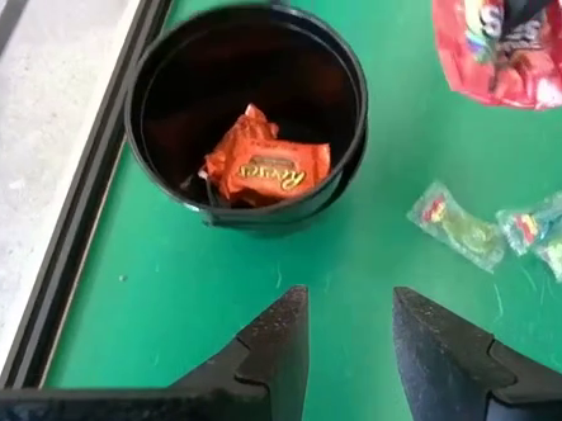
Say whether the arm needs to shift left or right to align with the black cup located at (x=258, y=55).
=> left
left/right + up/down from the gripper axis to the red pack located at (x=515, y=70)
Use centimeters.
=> right: 9.1 centimeters, then up: 6.2 centimeters
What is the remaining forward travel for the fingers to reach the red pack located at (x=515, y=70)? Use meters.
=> approx. 0.126 meters
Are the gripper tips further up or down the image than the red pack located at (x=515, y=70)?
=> down
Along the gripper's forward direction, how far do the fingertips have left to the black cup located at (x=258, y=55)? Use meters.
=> approx. 0.233 meters
